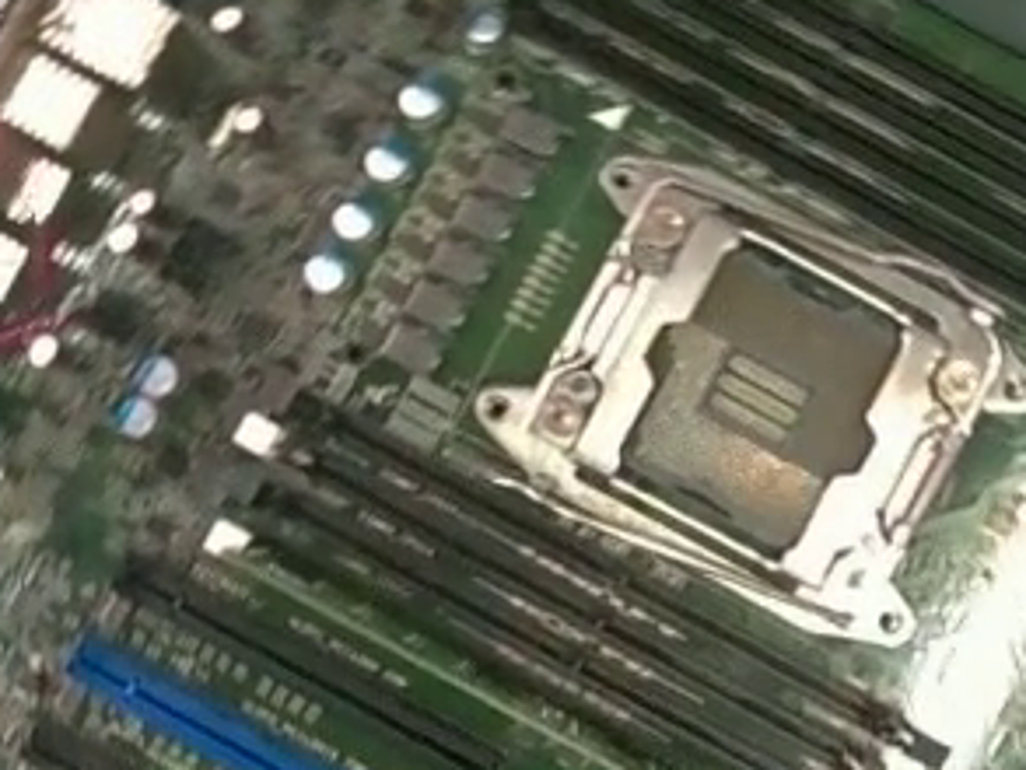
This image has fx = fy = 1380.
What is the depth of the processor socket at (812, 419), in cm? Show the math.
Physical size ≈ 8.5 cm
Opposite edges: (581, 308), (940, 481)
Apparent size = √((940 - 581)² + (481 - 308)²) = 399 px
Distance = focal length · physical size / apparent size = 1380 · 8.5 / 399 = 29.4 cm
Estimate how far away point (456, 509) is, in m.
0.297
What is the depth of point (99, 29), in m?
0.271
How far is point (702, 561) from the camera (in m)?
0.292
